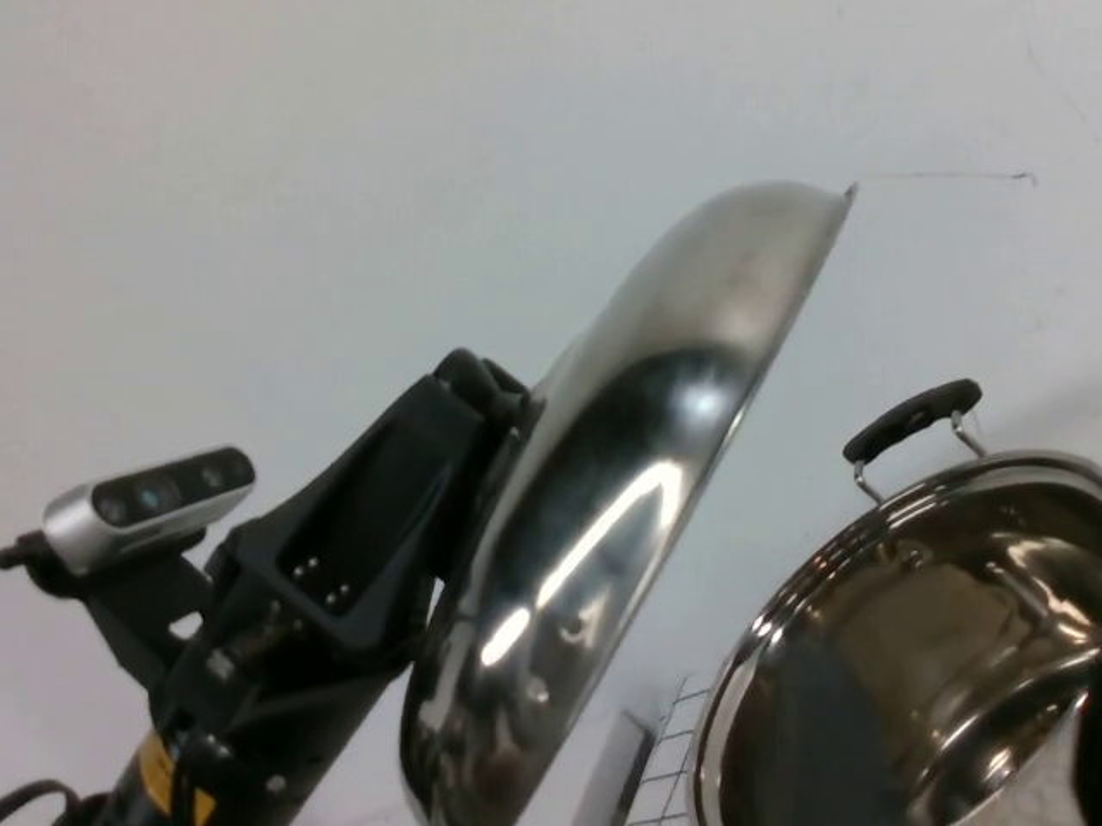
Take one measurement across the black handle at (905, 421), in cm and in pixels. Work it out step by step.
True size: about 7.4 cm
Edges: (844, 453), (976, 385)
Apparent size = sqrt((976 - 844)^2 + (453 - 385)^2) = 148 px
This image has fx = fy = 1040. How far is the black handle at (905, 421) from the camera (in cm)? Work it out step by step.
Distance = focal length * true size / apparent size = 1040 * 7.4 / 148 = 52.0 cm
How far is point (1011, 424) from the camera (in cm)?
62.9
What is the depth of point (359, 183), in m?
0.684
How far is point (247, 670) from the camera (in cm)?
27.6
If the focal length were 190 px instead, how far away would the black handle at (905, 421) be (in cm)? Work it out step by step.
Distance = focal length * true size / apparent size = 190 * 7.4 / 148 = 9.5 cm
